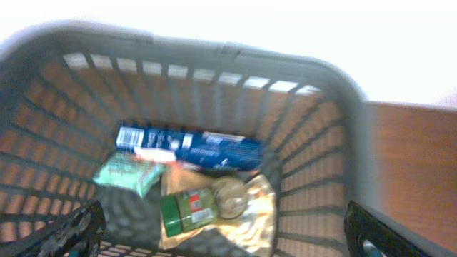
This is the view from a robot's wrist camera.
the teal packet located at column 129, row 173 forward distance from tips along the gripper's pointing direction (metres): 0.280
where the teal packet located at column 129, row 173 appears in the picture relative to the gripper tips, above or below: above
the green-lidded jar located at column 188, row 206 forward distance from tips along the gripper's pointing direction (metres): 0.229
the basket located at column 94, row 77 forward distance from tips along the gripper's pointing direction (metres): 0.294
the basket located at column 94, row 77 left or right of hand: left
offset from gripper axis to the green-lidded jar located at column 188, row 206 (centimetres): 6.6 left; 21.4 down
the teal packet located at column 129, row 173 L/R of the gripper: left
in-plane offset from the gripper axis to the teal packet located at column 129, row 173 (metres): 0.181 left; 0.184 down
